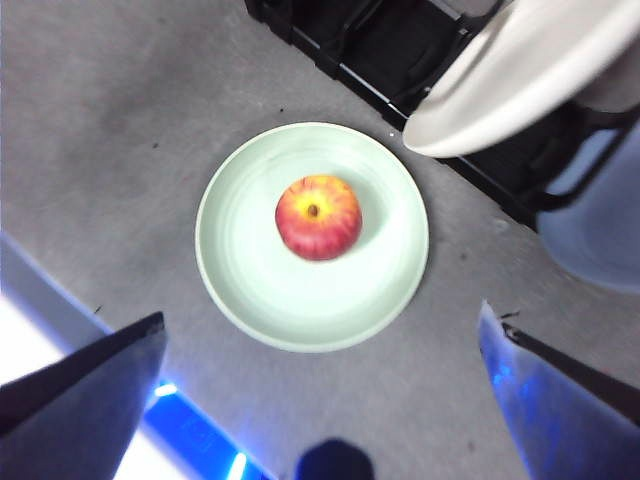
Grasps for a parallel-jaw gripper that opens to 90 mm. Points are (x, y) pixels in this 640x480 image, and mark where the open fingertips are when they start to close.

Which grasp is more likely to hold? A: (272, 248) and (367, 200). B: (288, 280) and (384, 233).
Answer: A

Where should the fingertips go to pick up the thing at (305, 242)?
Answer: [[265, 226], [373, 216]]

